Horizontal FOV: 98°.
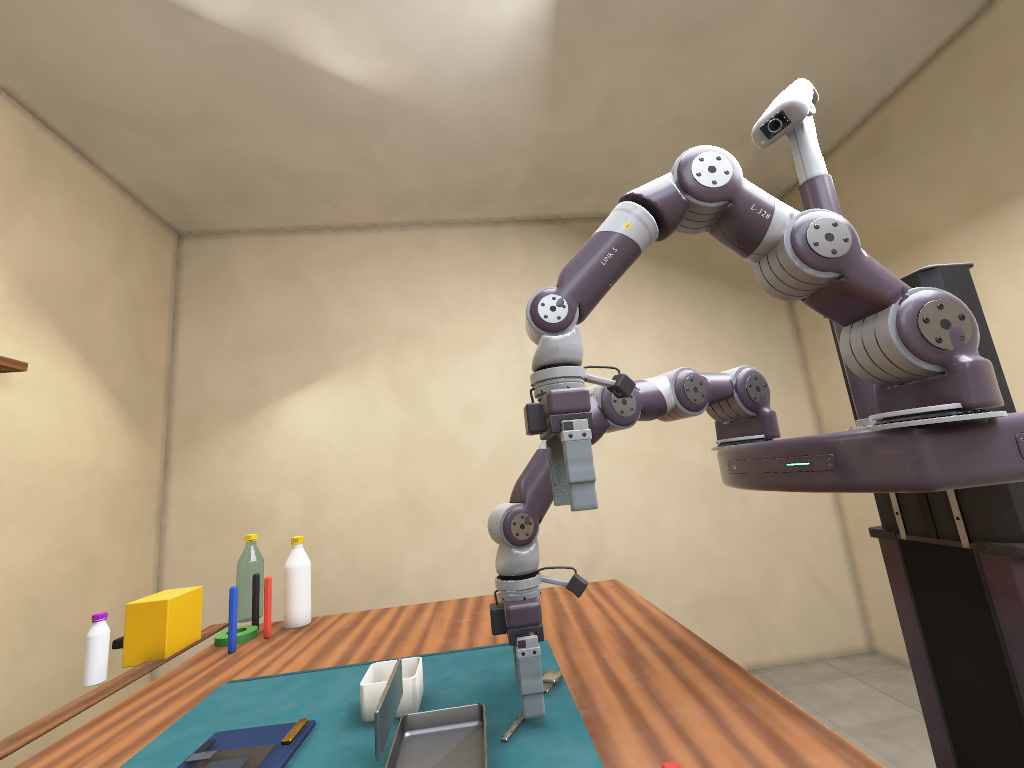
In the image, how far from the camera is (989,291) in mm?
1668

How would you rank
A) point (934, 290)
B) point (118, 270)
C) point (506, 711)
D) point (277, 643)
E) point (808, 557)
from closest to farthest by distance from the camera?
point (934, 290) → point (506, 711) → point (277, 643) → point (118, 270) → point (808, 557)

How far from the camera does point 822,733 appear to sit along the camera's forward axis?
51.0 centimetres

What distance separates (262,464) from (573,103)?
2.227m

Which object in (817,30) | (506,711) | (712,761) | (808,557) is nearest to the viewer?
(712,761)

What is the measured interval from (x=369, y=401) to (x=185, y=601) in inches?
54.45

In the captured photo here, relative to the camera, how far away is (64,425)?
1695mm

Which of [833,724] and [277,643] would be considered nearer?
[277,643]

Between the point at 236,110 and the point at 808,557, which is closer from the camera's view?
the point at 236,110

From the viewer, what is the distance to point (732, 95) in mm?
1895

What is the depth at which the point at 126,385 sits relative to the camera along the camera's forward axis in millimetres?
2018

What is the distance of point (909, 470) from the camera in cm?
51.2

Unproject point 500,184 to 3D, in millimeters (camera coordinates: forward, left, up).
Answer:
(2321, 60, 1039)

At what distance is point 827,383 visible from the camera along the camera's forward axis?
2454 mm

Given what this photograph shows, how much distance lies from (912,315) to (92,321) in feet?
8.523

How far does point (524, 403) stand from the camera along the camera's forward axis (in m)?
2.431

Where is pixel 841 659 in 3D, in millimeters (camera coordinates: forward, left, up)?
(2249, -1663, -1391)

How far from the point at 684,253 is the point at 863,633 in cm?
226.4

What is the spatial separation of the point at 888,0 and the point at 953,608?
199.6 cm

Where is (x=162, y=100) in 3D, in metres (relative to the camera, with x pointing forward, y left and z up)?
(1.656, 1.299, 1.054)

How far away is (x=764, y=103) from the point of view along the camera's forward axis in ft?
6.418

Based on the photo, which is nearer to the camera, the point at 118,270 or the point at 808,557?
the point at 118,270

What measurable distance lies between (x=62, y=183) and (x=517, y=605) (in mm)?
2401
